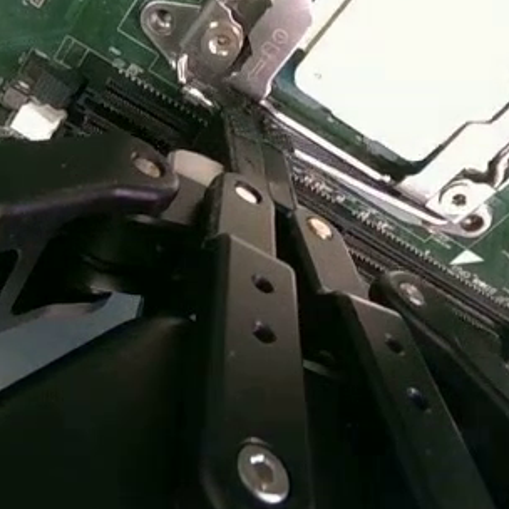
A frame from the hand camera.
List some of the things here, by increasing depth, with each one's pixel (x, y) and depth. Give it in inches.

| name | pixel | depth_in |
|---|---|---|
| silver screw | [260, 471] | 2.5 |
| silver screw | [161, 22] | 5.8 |

